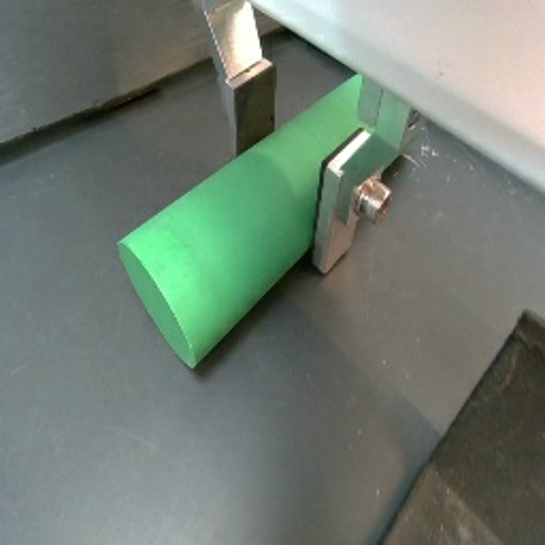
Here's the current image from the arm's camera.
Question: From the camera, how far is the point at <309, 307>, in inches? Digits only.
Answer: 5.1

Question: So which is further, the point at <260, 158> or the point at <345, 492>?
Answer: point at <260, 158>

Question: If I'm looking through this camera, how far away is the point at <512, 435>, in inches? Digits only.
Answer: 3.3

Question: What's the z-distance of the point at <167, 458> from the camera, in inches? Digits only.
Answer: 3.9

